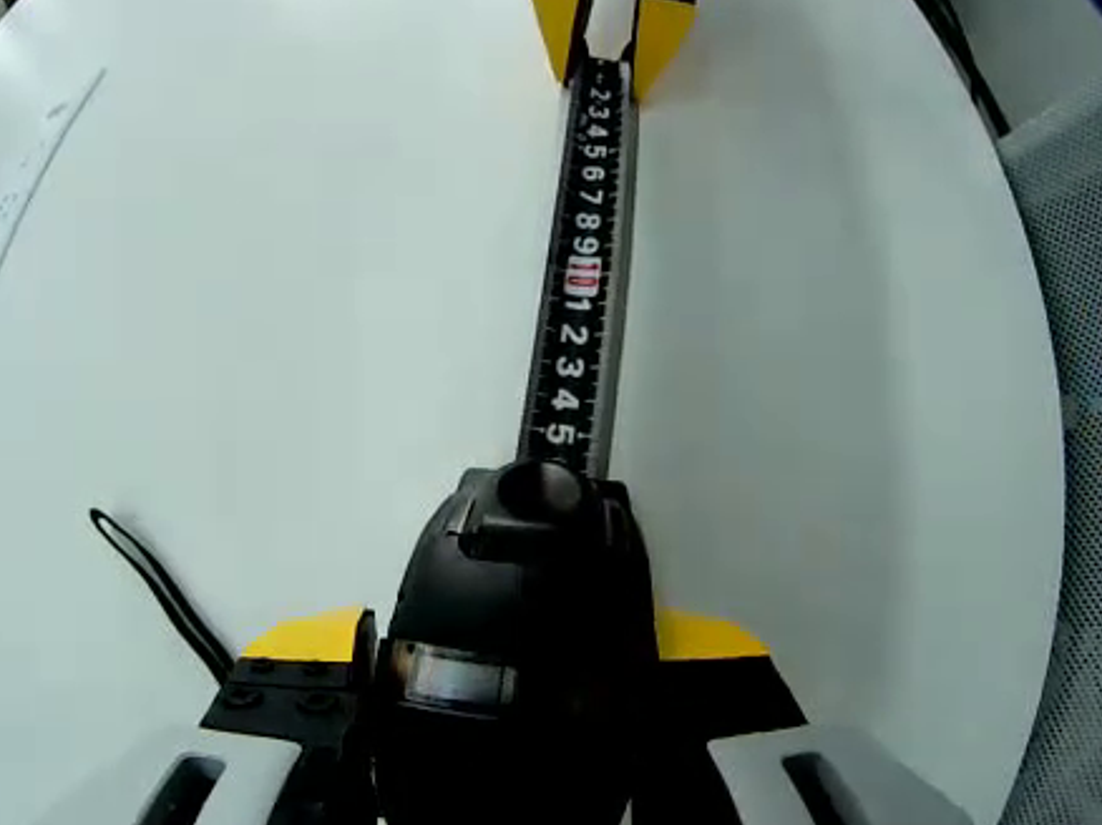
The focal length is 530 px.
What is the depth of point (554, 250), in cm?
17.4
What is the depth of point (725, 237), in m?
0.18
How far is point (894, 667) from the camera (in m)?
0.13
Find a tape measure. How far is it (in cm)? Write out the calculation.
Location: (567, 426)
Edge pixels: (548, 260), (628, 272)
Span in pixels = √((628 - 548)² + (272 - 260)²) = 81 px
Actual span ≈ 2.6 cm
Distance = focal length · actual span / span in pixels = 530 · 2.6 / 81 = 17.0 cm
